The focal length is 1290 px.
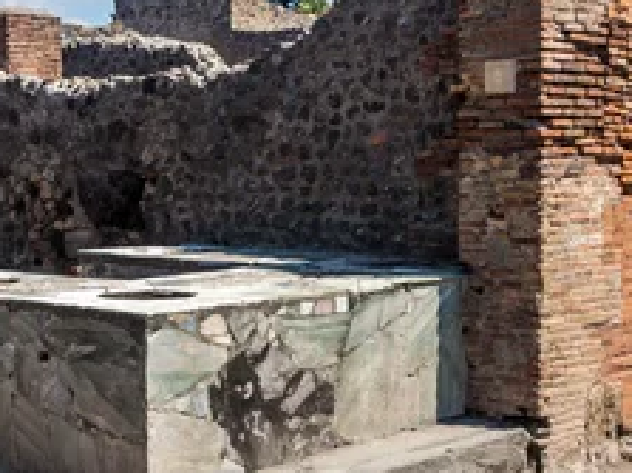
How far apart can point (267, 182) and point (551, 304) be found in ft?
8.49

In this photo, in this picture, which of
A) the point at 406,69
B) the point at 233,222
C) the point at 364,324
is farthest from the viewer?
the point at 233,222

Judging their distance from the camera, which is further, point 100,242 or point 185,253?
point 100,242

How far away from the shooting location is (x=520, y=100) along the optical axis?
624 centimetres

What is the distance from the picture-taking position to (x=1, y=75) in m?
11.2

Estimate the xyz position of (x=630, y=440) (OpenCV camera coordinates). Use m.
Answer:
(1.67, 1.08, 6.81)

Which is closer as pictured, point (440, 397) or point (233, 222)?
point (440, 397)

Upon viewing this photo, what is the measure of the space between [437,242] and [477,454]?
150cm

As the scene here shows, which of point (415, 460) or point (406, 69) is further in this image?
point (406, 69)

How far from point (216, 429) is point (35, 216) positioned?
5761mm

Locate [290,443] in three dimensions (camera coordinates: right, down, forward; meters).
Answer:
(-0.11, 0.87, 5.44)

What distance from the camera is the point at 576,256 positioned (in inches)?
251

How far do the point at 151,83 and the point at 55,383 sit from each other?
4399mm

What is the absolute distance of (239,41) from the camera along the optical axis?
2646 cm

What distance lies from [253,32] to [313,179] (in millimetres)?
19154

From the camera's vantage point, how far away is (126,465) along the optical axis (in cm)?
486

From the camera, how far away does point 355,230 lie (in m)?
7.59

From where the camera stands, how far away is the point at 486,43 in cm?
636

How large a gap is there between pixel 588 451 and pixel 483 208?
4.47 feet

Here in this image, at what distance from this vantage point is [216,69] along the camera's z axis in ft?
29.8

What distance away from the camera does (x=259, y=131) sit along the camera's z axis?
8.36 m

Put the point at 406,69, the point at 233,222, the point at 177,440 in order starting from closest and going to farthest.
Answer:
1. the point at 177,440
2. the point at 406,69
3. the point at 233,222

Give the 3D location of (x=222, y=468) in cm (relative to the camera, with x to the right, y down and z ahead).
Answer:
(-37, 92, 512)
